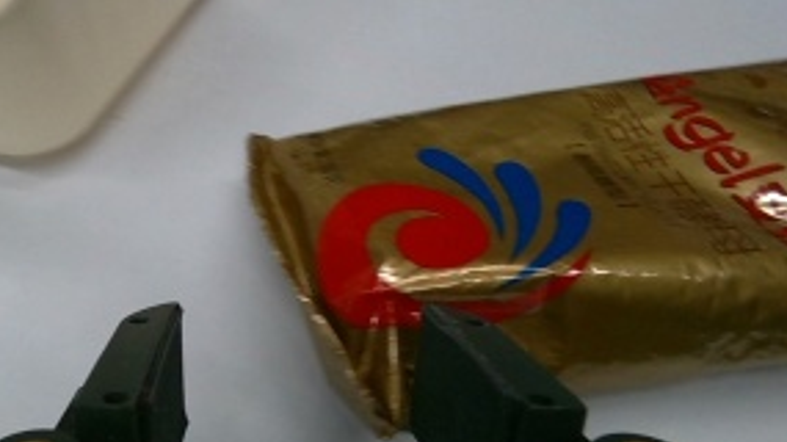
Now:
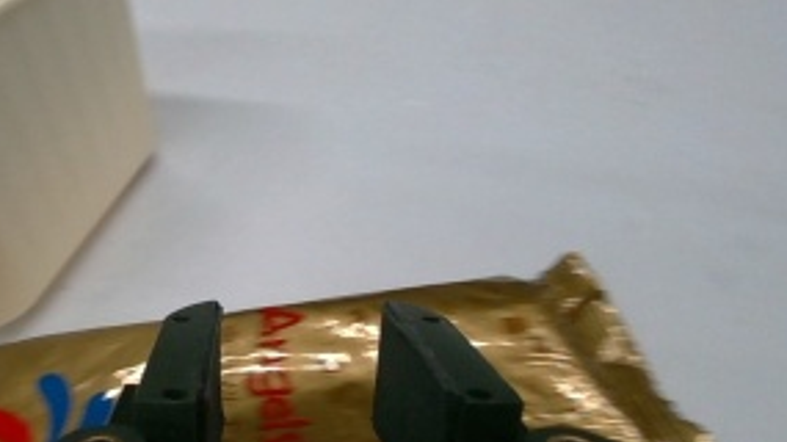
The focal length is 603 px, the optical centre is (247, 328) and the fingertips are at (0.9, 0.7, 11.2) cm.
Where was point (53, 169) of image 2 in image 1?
out of view
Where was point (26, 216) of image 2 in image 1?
[89, 17]
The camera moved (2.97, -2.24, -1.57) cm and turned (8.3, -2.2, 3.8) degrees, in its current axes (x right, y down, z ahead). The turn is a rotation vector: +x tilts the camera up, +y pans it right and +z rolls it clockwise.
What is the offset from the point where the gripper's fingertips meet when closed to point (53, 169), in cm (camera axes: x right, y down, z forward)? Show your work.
Same point in image 1: out of view, so can't triangulate
Depth ≈ 20.1 cm
Right of the camera = (x − centre x) × depth ÷ focal length = (53 − 247) × 20.1 ÷ 603 = -6.5 cm
Down from the camera = (y − centre y) × depth ÷ focal length = (169 − 328) × 20.1 ÷ 603 = -5.3 cm
From the fingertips = (right, down, depth) − fingertips = (-6.5, -5.3, 20.1) − (0.9, 0.7, 11.2) = (-7.4, -6.0, 8.9) cm
Would closing now pinch that exact spot? no
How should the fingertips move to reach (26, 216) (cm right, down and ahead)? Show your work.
Same point in image 1: (89, 17)
Lens distortion: small
Corrected for the turn = (89, 17) rotated by (-8.3, 2.2, -3.8) degrees = (106, 132)
Disparity in y = 132 − 216 = -84 px
Pixels from centre = 132 − 328 = -196 px
Depth = (focal length × move down − pixels from centre × move ahead) ÷ disparity = (603 × (-2.24) − (-196) × (-1.57)) ÷ (-84) = (-1350.72 − 307.72) ÷ (-84) = -1658.44 ÷ (-84) = 19.7 cm
Right of the camera = (x − centre x) × depth ÷ focal length = (26 − 247) × 19.7 ÷ 603 = -7.2 cm
Down from the camera = (y − centre y) × depth ÷ focal length = (216 − 328) × 19.7 ÷ 603 = -3.7 cm
From the fingertips = (right, down, depth) − fingertips = (-7.2, -3.7, 19.7) − (0.9, 0.7, 11.2) = (-8.1, -4.4, 8.5) cm
Would closing now pinch that exact spot? no
